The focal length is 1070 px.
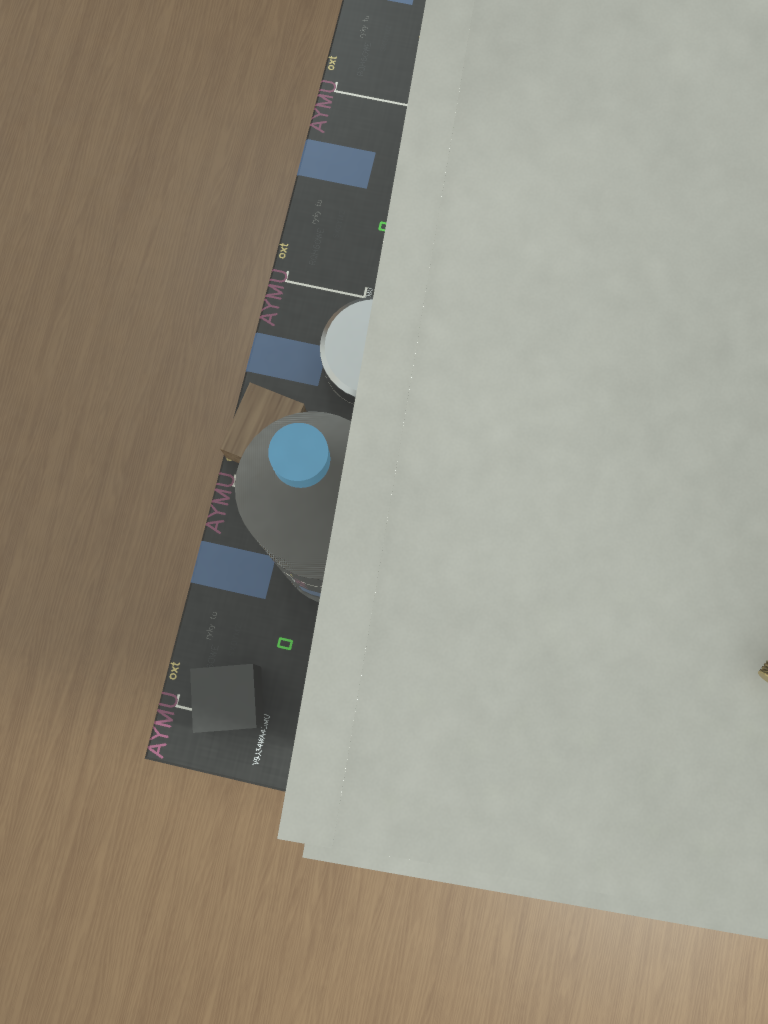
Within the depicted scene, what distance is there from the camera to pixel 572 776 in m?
0.275

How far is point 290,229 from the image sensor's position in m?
0.889

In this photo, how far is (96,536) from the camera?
1.567 metres

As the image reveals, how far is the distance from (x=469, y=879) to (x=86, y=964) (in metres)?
1.362

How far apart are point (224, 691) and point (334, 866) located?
78.8 centimetres

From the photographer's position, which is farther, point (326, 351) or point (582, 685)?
point (326, 351)

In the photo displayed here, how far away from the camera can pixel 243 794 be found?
58.77 inches

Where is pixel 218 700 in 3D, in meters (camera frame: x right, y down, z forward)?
(-0.120, 0.136, 0.771)

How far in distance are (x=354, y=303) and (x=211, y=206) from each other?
916 millimetres

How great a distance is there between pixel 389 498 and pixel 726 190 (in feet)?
0.433

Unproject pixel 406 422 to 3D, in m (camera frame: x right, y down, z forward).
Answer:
(0.006, -0.025, 0.294)

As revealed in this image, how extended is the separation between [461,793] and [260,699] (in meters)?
0.543

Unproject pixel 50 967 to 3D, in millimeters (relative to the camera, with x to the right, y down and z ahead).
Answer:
(-455, 622, 1454)

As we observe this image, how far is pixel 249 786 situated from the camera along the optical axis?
4.904ft

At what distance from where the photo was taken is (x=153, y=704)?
1519 millimetres

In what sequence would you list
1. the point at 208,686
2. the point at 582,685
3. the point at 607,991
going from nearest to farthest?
1. the point at 582,685
2. the point at 208,686
3. the point at 607,991

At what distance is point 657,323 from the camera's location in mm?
298

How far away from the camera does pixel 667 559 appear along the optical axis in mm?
285

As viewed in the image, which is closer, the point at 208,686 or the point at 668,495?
the point at 668,495

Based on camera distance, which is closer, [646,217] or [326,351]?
[646,217]

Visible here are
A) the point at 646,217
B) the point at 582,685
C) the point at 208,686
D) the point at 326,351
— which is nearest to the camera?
the point at 582,685

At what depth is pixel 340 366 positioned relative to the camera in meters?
0.829

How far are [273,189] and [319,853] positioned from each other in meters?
1.523
